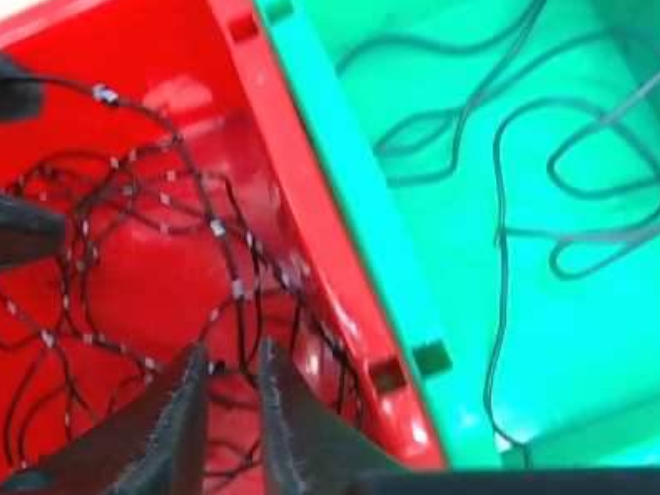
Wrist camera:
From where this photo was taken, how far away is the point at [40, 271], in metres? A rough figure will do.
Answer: ~0.21m.
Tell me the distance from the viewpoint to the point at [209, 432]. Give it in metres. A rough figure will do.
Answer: ~0.20m.
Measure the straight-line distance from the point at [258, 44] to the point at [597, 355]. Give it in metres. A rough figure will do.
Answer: ~0.13m.
